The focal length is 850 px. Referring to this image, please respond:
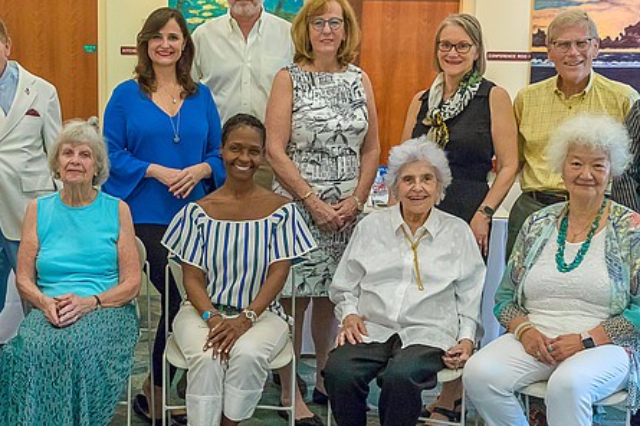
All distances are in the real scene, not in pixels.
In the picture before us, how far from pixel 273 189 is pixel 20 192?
0.98m

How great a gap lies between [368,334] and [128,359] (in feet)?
2.66

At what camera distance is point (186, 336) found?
278 cm

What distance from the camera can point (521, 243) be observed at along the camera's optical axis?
2.80 metres

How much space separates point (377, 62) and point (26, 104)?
363cm

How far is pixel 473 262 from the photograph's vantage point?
285cm

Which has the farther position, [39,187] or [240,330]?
[39,187]

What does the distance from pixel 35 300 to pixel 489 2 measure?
4.47 metres

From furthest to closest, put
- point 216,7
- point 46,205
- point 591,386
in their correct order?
point 216,7, point 46,205, point 591,386

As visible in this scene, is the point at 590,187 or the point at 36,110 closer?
the point at 590,187

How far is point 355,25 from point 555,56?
0.73m

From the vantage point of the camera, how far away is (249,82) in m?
3.41

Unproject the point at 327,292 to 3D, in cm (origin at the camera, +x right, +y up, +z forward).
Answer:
(3, -31, 327)

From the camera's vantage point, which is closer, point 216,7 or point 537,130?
point 537,130

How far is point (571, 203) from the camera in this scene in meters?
2.73

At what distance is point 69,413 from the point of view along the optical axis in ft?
8.67

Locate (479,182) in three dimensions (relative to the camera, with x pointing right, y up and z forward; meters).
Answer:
(0.59, 0.11, 3.15)

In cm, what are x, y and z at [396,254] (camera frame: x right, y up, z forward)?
(26, -14, 288)

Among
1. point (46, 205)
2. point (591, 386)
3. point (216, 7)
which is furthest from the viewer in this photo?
point (216, 7)

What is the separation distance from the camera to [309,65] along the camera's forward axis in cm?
324

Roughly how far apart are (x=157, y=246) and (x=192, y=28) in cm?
344

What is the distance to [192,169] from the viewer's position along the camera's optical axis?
311 cm

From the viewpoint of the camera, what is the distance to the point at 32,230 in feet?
9.37
